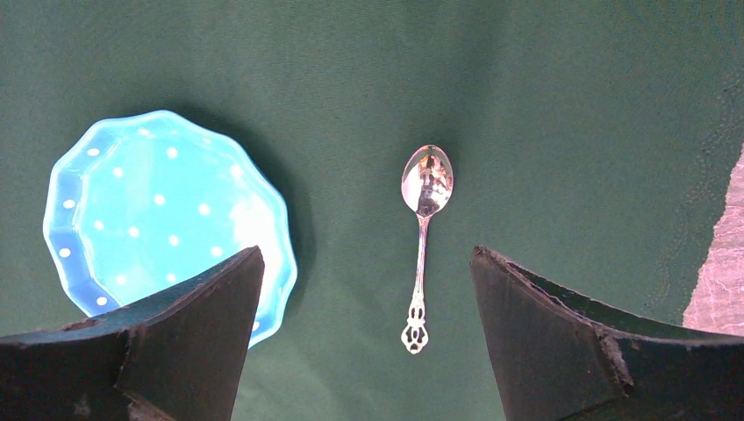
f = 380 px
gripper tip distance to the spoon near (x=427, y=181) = 10.8 cm
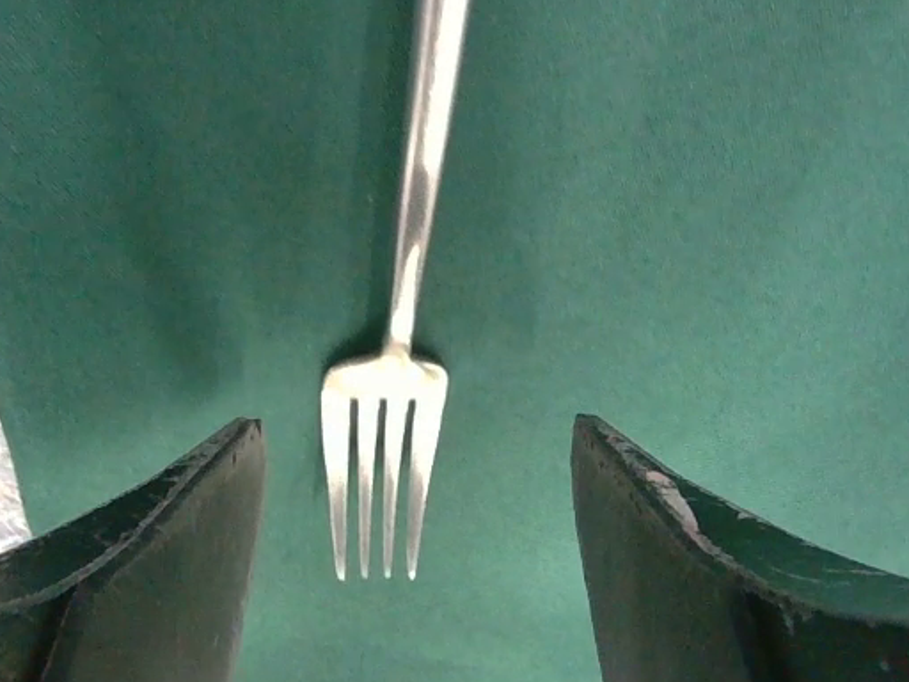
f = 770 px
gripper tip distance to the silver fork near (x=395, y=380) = 1.6 cm
